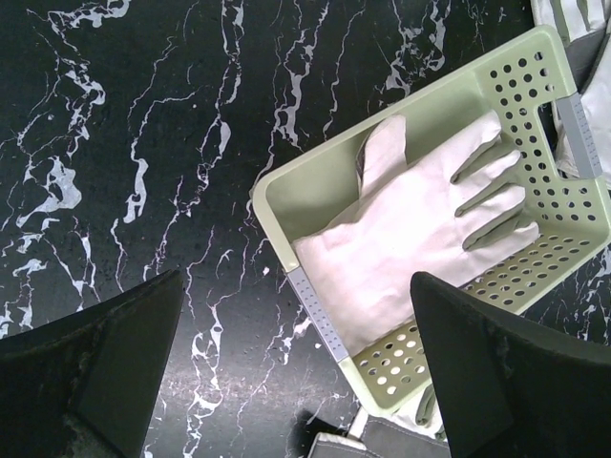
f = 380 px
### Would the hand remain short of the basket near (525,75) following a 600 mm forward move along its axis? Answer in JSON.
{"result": false}

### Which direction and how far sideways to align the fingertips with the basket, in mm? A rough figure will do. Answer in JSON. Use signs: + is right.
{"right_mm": 207}

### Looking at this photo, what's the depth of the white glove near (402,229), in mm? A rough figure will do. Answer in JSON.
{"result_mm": 343}

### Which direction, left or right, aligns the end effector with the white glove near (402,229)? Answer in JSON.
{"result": "right"}

